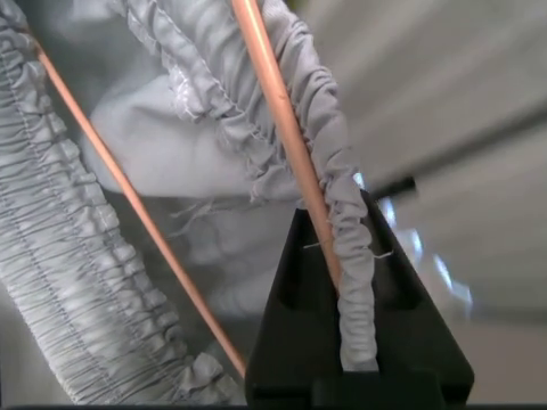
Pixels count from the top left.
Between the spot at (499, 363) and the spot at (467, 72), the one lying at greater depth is the spot at (499, 363).
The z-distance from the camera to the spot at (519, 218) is 117.8 cm.
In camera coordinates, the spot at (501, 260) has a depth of 137.9 cm.
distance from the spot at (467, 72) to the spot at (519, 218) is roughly 55.4 cm
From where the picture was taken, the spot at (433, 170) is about 126.9 cm away.
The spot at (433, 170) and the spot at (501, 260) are 49.2 cm apart.
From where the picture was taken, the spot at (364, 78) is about 113.9 cm away.
